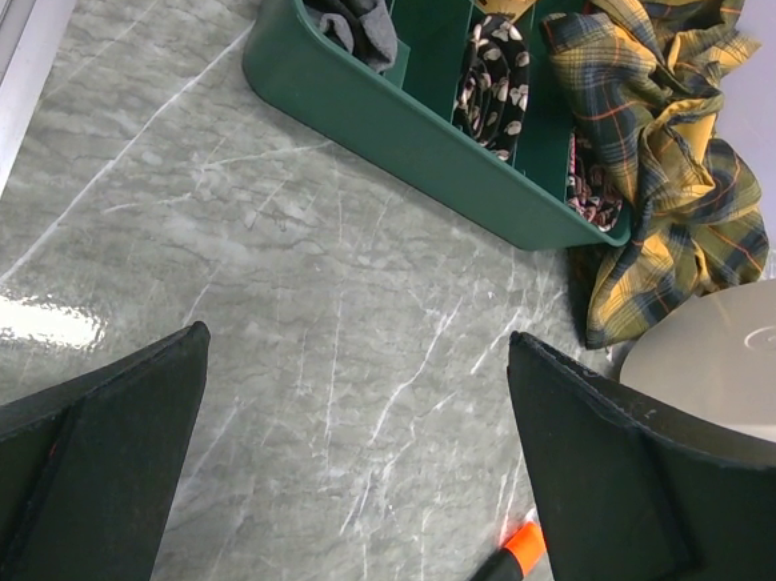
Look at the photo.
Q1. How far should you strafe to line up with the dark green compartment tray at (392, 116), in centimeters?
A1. 1.2 centimetres right

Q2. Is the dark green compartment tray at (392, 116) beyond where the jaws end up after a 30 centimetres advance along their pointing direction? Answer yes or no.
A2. no

